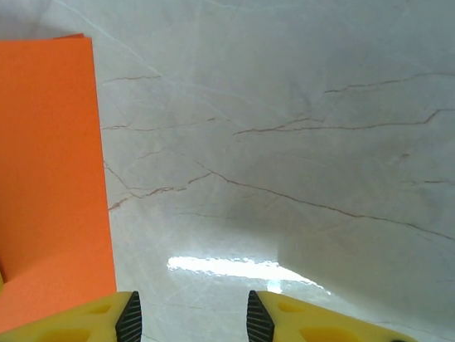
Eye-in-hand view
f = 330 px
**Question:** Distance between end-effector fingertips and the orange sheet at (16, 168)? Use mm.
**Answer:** 95mm

